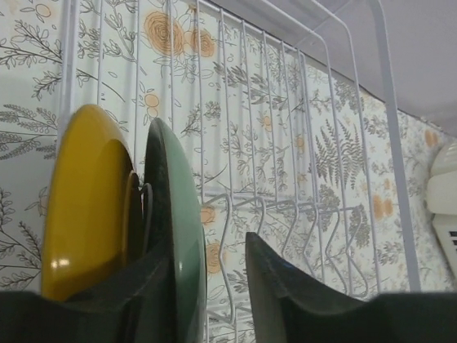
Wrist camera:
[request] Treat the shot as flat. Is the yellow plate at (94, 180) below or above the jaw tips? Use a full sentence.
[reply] In the shot, the yellow plate at (94, 180) is above the jaw tips.
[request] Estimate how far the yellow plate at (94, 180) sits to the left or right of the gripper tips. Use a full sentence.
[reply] The TCP must translate sideways to align with the yellow plate at (94, 180), by 41 mm left.
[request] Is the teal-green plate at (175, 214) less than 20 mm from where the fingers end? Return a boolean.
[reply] false
